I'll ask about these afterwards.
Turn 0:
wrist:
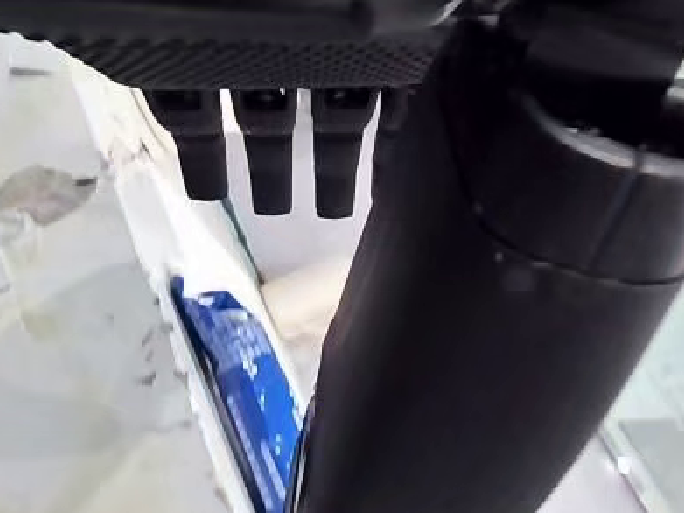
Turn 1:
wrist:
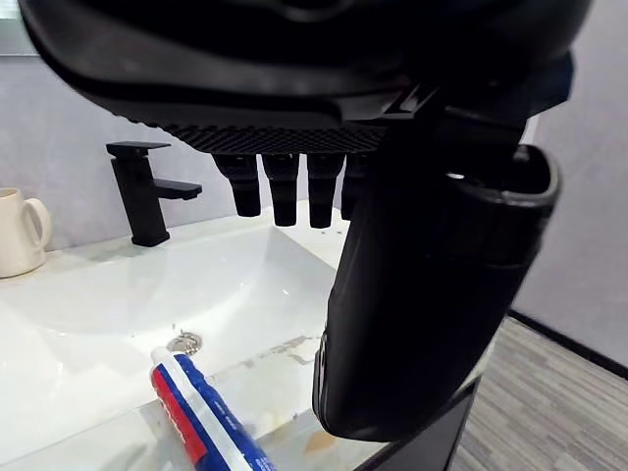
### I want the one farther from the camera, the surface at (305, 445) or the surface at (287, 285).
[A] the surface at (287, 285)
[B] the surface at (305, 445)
[A] the surface at (287, 285)

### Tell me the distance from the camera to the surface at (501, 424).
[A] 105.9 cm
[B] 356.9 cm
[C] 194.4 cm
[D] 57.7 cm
[A] 105.9 cm

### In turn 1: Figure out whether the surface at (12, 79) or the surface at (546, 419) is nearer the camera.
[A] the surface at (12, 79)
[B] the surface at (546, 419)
[A] the surface at (12, 79)

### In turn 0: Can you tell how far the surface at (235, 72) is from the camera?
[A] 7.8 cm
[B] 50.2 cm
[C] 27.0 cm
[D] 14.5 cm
[A] 7.8 cm

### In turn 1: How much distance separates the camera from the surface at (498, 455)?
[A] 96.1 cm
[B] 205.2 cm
[A] 96.1 cm

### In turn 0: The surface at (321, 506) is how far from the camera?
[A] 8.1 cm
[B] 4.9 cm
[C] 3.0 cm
[A] 8.1 cm

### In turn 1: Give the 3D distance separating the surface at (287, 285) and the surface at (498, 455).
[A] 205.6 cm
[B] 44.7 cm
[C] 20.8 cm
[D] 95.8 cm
[D] 95.8 cm

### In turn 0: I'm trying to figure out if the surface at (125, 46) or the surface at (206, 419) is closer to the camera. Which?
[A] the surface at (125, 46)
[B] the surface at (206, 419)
[A] the surface at (125, 46)

